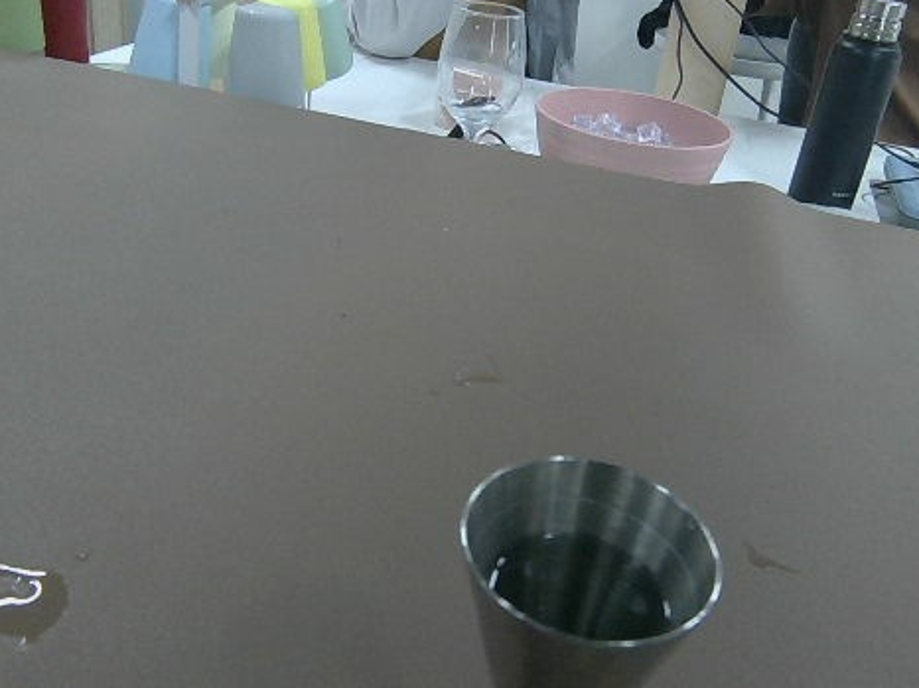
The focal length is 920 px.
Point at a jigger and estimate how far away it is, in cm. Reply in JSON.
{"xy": [594, 570], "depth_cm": 18.3}
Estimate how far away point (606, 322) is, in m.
0.494
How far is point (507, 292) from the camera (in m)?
0.510
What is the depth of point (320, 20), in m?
0.905
